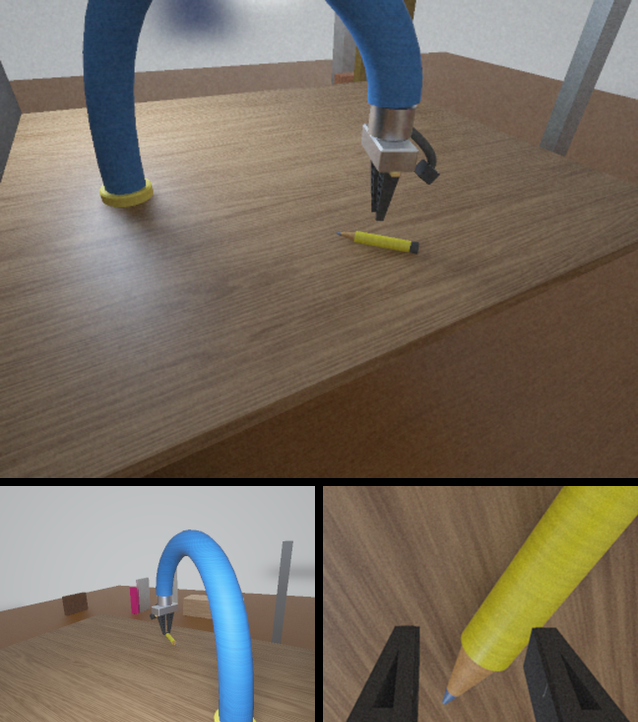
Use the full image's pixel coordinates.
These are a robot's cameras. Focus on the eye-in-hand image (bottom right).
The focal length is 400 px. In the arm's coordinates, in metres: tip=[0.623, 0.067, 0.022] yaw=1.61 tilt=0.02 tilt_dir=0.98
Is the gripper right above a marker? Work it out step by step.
Marker: pixel (575, 530)
Spot straight below the gripper: (459, 541)
Error right in the picture ≈ 0.026 m
Error up in the picture ≈ 0.014 m
Picture right, in the arm's axes = (cos(yaw), sin(yaw)) = (cos(1.61), sin(1.61)) = (-0.039, 0.999)
Picture up, in the arm's axes = (-sin(yaw), cos(yaw)) = (-0.999, -0.039)
Move = error right × picture right + error up × picture up = 0.026 × (-0.039, 0.999) + 0.014 × (-0.999, -0.039) = (-0.015, 0.025) m
New position = tip + move = (0.623, 0.067) + (-0.015, 0.025) = (0.608, 0.092) m
Distance to move = √((-0.015)² + 0.025²) = 0.029 m
Lined up (within 0.02 m)? 0.029 ≥ 0.02, so no
